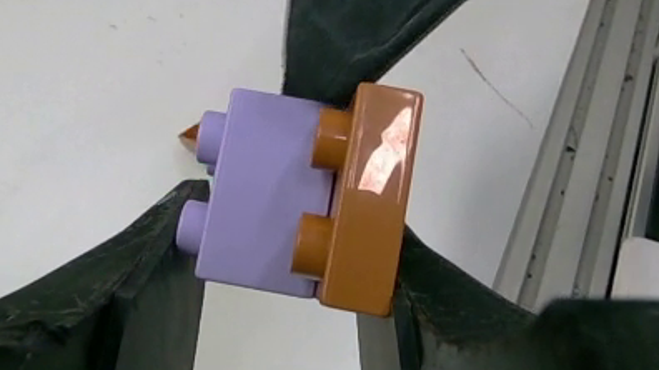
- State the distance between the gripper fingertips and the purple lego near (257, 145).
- Roughly 46 mm
